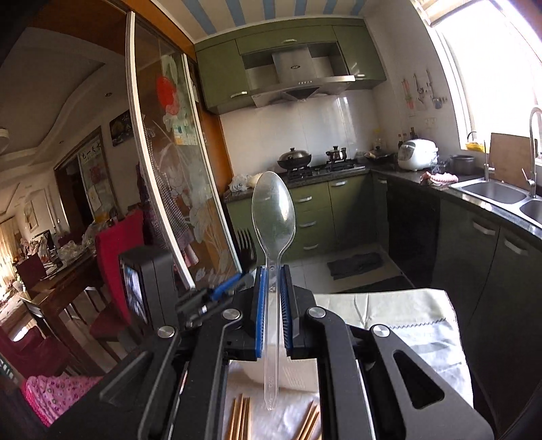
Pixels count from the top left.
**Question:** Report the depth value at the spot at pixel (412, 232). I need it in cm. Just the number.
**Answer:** 108.5

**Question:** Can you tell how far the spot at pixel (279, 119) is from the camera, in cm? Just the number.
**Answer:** 198.1

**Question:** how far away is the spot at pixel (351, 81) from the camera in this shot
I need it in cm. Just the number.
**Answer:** 140.3

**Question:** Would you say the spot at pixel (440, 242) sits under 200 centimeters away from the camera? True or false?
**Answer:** True.

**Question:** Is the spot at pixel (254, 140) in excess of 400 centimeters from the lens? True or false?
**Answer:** False.

